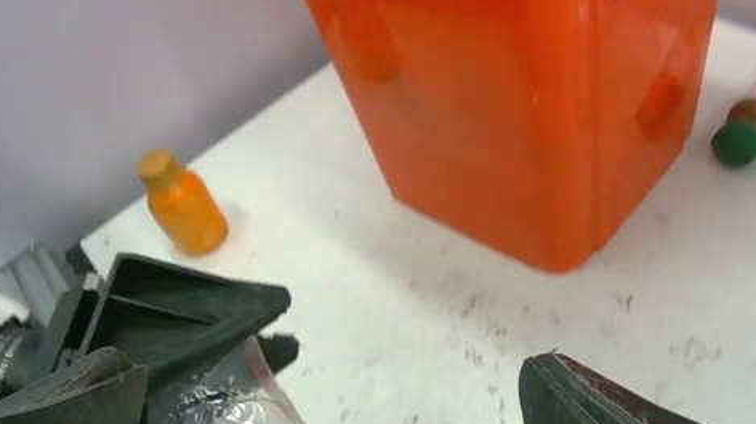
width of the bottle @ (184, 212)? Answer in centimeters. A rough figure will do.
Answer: 6 cm
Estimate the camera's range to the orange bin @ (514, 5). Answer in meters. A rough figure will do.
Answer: 0.40 m
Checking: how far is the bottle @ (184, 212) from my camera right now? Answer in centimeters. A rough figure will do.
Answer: 72 cm
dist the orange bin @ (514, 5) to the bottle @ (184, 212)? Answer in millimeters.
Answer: 425 mm
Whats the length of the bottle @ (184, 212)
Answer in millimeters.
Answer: 123 mm
